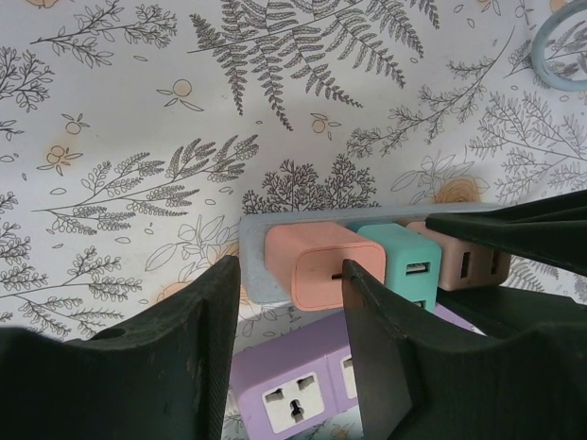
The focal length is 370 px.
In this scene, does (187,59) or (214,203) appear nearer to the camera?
(187,59)

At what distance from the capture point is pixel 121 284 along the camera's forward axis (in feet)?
0.63

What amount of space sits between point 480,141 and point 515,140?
31 mm

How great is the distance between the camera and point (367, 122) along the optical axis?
0.21 meters

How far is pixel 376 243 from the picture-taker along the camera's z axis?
0.508ft

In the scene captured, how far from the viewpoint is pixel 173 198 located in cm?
18.9

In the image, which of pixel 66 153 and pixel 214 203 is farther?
pixel 214 203

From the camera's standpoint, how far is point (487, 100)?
9.31 inches

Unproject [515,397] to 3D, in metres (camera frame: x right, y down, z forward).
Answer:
(0.023, 0.019, 0.039)

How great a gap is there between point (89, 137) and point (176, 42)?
59mm

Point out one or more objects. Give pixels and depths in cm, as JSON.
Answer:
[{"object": "grey strip", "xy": [254, 275], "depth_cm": 19.5}, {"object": "pink plug", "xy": [314, 265], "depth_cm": 14.6}]

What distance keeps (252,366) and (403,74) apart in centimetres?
19.1

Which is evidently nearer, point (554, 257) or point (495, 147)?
point (554, 257)

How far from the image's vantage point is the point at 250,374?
0.21m

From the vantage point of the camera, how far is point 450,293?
0.17 metres

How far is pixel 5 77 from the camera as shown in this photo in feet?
0.50

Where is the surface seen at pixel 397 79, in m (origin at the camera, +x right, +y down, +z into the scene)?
(0.059, -0.080, 0.211)

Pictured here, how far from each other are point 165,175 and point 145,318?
113 mm
